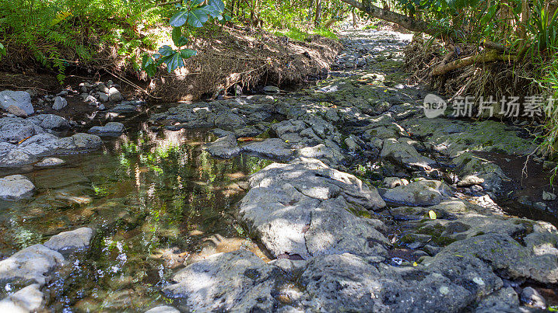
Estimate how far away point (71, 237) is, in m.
2.391
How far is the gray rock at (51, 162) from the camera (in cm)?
373.8
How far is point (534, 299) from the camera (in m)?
1.823
